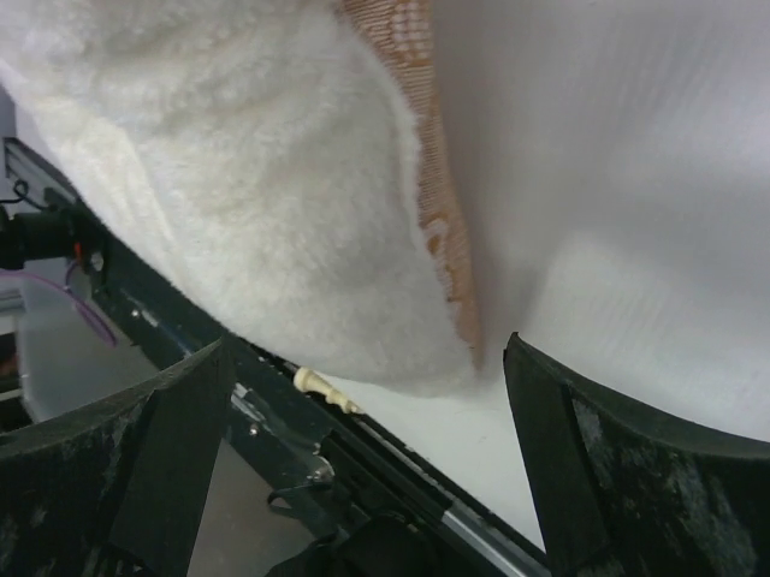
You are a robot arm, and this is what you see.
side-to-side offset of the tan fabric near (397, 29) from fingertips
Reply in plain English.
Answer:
0.4 inches to the right to line up with the tan fabric.
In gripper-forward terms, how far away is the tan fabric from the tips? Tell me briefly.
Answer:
Roughly 3.4 inches.
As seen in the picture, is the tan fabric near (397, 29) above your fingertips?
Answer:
Yes.
